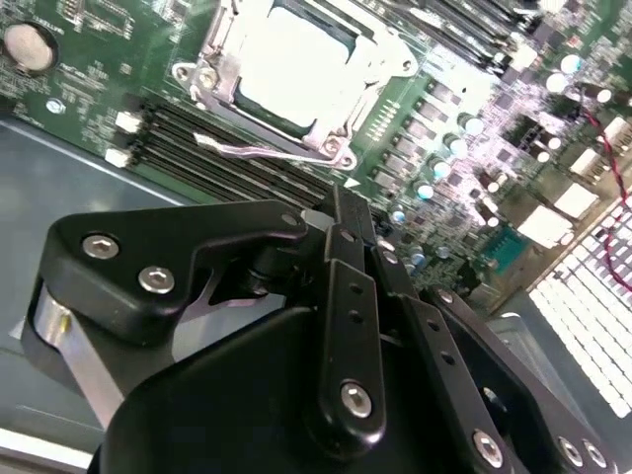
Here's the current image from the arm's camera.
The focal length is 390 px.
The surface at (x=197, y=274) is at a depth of 94 mm.
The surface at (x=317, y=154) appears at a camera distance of 211 mm.
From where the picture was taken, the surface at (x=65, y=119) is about 204 mm away.
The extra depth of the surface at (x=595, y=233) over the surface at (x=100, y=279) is 123 mm.
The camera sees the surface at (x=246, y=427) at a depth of 60 mm.
